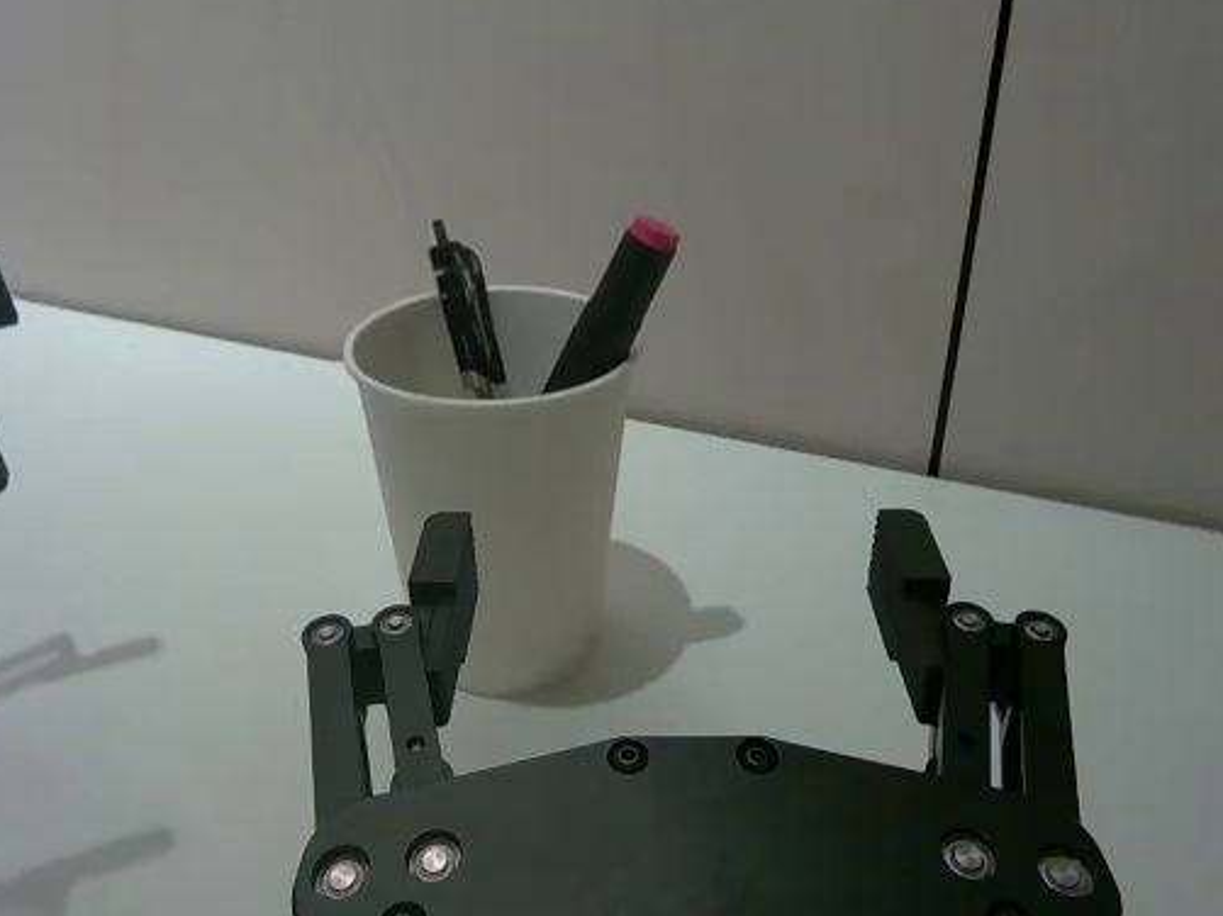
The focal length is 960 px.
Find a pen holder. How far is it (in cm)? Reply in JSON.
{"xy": [525, 459], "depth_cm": 26.4}
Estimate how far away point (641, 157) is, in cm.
43.5
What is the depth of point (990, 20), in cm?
36.4
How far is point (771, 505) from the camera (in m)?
0.41
